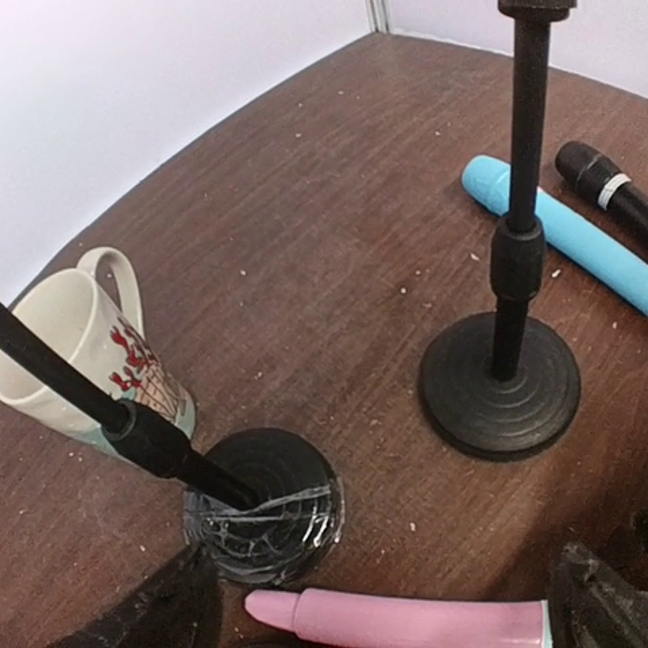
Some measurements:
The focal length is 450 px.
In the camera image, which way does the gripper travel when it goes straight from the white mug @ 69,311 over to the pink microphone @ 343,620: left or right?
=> right
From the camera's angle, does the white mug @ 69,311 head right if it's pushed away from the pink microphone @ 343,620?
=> no
